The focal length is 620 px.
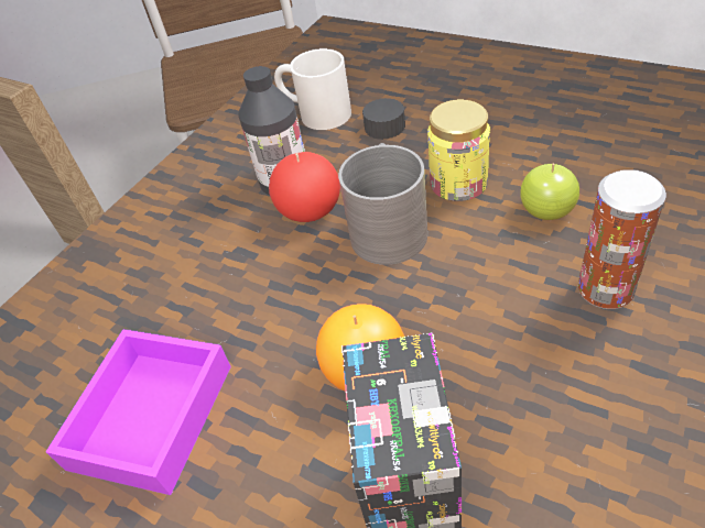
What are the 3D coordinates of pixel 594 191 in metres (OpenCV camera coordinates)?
(0.278, -0.083, 0.709)

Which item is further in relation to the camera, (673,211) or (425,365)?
(673,211)

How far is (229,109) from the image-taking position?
924 mm

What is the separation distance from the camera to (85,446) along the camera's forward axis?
56.6 centimetres

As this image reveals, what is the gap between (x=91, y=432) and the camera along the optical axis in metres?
0.573

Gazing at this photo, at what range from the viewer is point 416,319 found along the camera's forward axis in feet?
2.027

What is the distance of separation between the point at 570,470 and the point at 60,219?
185.1cm

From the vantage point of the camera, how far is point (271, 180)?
70.1 centimetres

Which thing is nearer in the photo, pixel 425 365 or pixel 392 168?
pixel 425 365

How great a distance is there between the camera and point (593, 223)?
54.5 centimetres

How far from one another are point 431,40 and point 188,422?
0.719 m

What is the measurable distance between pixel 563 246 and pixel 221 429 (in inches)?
15.44

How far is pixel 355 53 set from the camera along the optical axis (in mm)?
991

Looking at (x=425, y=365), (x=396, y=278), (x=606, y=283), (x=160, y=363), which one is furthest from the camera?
(x=396, y=278)

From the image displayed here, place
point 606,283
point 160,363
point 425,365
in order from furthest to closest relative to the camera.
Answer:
point 160,363 → point 606,283 → point 425,365

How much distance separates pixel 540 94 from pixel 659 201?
1.301ft

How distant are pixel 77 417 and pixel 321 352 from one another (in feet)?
0.728

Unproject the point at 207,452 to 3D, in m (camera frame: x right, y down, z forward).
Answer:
(-0.127, 0.165, 0.549)

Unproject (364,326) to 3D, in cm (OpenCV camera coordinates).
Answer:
(1.0, 5.3, 52.8)

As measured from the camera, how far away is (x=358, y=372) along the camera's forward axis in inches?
15.68

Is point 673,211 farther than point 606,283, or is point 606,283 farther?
point 673,211

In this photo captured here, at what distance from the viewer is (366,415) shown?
377 mm

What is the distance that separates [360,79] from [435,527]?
694mm
